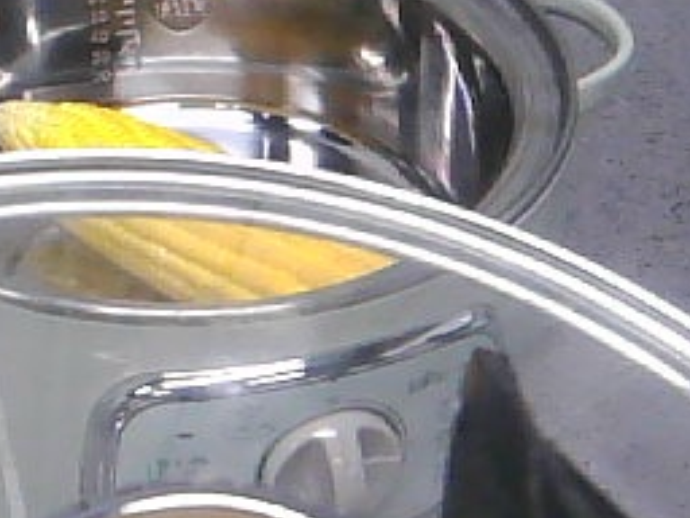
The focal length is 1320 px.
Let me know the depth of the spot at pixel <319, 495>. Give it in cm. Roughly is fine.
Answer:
34
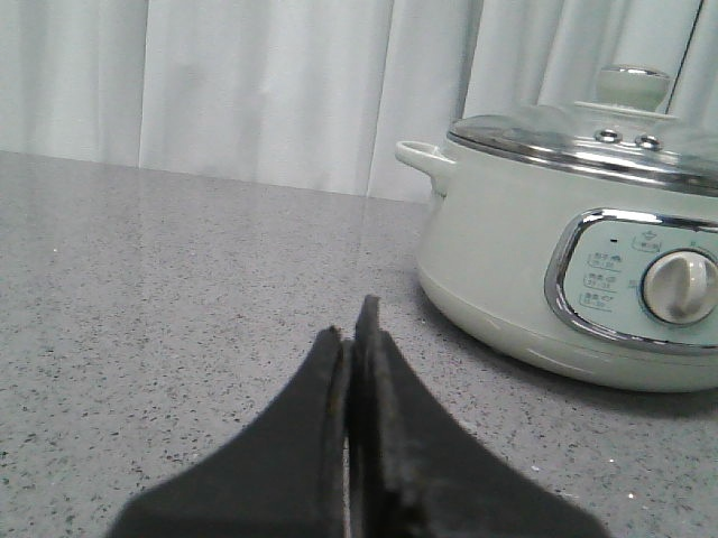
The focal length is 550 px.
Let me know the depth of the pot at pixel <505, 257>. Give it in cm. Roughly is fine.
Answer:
33
